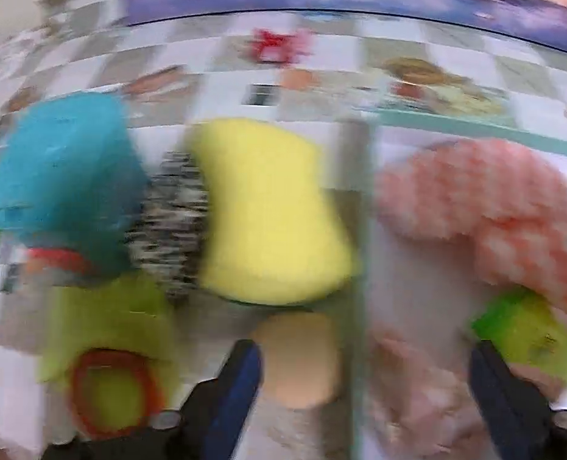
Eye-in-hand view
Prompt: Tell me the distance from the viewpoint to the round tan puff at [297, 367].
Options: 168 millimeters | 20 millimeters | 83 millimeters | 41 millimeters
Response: 168 millimeters

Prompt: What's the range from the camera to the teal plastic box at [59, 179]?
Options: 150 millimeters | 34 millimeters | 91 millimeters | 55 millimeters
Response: 150 millimeters

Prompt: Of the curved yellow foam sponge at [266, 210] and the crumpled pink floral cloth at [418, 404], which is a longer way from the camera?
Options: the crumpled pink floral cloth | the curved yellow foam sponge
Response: the curved yellow foam sponge

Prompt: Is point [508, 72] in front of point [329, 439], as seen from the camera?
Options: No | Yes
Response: No

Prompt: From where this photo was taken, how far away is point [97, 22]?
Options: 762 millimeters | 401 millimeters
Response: 401 millimeters

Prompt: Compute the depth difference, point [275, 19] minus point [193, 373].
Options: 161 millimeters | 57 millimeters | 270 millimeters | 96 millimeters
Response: 161 millimeters

